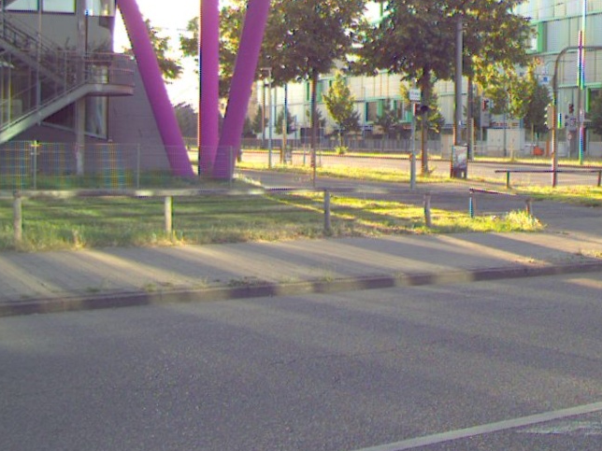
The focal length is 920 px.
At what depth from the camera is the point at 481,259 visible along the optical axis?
12.1 m

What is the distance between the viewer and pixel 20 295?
30.2ft

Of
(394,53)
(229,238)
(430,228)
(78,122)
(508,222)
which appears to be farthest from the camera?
(394,53)

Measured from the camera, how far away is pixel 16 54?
110 feet

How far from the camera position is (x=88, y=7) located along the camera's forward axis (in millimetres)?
36482

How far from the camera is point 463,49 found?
39362 mm

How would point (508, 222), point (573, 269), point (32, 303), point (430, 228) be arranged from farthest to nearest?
point (508, 222)
point (430, 228)
point (573, 269)
point (32, 303)

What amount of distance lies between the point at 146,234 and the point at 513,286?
18.2 ft

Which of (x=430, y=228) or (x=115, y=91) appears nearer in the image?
(x=430, y=228)

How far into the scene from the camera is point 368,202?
21381 mm

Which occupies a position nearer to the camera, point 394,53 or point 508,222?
point 508,222

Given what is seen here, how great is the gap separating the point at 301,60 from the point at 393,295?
40757 mm

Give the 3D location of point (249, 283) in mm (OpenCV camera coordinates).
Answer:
(-558, 599, 10284)

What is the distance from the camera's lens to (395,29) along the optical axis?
1437 inches

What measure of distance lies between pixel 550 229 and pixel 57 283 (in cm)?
922

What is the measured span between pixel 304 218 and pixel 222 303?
8.48m

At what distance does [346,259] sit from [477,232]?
12.1 feet

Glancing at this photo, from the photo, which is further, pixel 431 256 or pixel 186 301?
pixel 431 256

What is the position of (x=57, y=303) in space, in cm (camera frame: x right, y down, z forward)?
(-237, 72, 934)

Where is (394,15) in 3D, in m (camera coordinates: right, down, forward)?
(4.11, -8.79, 39.39)

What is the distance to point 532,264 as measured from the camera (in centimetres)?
1222

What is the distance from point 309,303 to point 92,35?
2914cm

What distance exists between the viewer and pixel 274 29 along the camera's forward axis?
1886 inches
